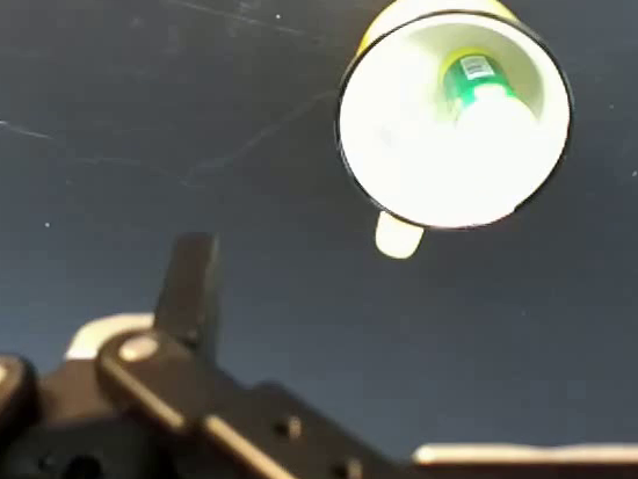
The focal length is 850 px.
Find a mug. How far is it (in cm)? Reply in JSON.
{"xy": [371, 122], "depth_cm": 35.3}
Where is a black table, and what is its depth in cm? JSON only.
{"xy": [34, 29], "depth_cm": 44.4}
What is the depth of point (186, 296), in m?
0.130
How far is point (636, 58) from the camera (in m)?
0.412
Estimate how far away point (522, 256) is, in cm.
45.9
